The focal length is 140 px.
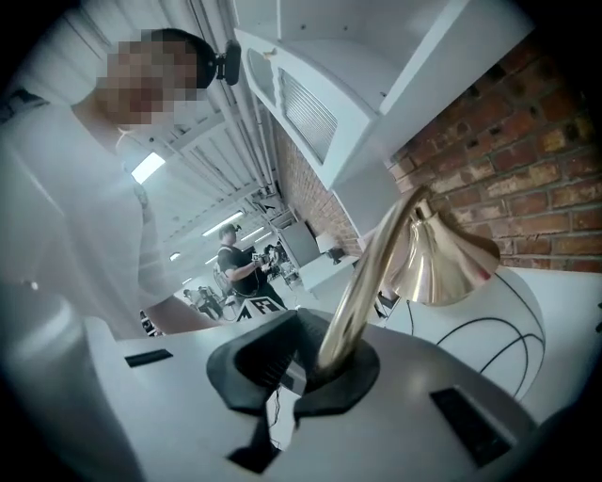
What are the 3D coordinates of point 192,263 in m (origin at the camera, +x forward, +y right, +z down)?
(3.969, -3.472, 0.774)

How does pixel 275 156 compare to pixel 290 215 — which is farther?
pixel 290 215

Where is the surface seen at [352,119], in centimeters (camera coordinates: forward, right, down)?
(18.0, 8.6, -19.3)

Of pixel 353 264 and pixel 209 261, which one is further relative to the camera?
pixel 209 261

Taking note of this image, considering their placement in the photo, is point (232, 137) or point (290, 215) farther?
point (290, 215)

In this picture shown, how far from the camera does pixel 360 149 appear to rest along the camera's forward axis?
9.33 inches

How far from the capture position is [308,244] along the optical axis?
104.62 inches

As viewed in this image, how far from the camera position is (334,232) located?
1635mm

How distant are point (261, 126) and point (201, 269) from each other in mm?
4343

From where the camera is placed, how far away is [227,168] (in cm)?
229.7

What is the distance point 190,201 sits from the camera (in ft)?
8.053

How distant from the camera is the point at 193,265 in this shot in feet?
12.989

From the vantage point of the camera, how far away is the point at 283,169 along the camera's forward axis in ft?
7.367

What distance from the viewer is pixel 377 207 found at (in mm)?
441

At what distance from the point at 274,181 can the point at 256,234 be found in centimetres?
194.2

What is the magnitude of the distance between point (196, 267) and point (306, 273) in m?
3.999

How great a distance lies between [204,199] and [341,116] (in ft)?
10.871
